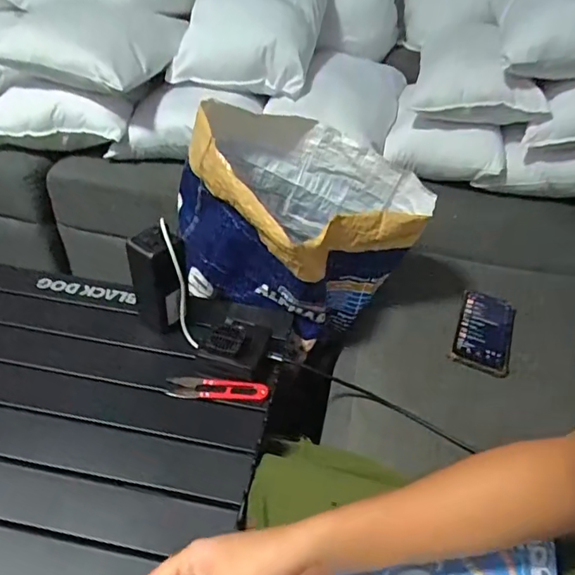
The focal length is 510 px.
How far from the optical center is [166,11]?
1162 millimetres

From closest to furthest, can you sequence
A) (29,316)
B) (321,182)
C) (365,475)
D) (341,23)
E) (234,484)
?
(234,484) → (365,475) → (29,316) → (321,182) → (341,23)

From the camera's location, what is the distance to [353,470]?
56.9 centimetres

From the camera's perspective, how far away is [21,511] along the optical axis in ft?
1.585

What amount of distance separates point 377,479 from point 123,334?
0.361 metres

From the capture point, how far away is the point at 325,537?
1.196 ft

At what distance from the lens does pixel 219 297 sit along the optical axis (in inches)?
29.15

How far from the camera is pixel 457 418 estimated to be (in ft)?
2.247

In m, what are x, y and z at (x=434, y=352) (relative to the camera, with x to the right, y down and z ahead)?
(0.205, 0.091, 0.708)

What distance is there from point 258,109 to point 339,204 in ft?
1.572

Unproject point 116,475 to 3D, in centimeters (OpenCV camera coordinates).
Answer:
(-17.3, 19.1, 51.5)

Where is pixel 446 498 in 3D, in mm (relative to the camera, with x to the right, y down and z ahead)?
(117, 155, 373)

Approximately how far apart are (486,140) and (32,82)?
967 mm

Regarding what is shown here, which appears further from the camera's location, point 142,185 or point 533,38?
point 142,185

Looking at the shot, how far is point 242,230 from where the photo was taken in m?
0.657

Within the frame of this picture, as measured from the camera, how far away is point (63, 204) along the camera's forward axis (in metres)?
1.136

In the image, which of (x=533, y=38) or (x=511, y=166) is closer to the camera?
(x=533, y=38)

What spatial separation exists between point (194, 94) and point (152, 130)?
11.5 cm

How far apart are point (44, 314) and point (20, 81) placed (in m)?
0.632

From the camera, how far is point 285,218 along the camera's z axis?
0.867 meters

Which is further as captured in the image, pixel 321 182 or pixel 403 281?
pixel 403 281

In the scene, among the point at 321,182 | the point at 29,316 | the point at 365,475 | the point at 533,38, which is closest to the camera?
the point at 365,475

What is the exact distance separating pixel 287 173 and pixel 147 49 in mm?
691
